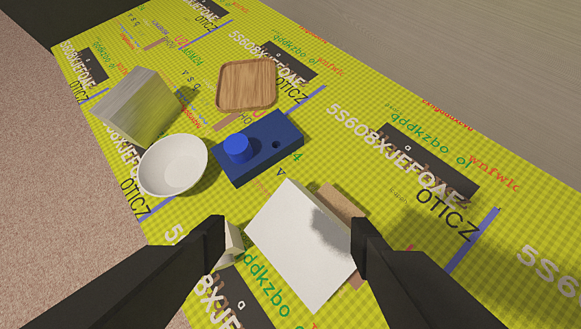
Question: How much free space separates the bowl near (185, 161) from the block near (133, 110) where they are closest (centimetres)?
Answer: 4 cm

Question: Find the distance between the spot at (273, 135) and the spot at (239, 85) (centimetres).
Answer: 19 cm

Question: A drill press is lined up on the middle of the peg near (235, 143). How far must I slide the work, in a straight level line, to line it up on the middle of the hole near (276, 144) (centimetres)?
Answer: 6 cm

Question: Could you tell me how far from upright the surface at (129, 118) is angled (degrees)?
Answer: 0 degrees

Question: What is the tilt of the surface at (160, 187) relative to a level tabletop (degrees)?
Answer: 45 degrees

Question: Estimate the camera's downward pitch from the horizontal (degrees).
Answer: 62 degrees

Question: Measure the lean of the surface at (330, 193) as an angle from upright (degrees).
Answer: 90 degrees

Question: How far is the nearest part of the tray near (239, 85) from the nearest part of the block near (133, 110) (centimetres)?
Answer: 8 cm

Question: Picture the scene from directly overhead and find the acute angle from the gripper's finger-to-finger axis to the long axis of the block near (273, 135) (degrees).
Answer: 37 degrees

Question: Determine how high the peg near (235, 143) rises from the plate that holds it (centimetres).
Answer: 3 cm

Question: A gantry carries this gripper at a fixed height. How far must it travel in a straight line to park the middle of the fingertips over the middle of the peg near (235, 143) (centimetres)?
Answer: 20 cm

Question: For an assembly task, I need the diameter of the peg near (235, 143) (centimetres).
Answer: 4 cm

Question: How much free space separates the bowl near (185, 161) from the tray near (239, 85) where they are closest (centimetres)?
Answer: 9 cm

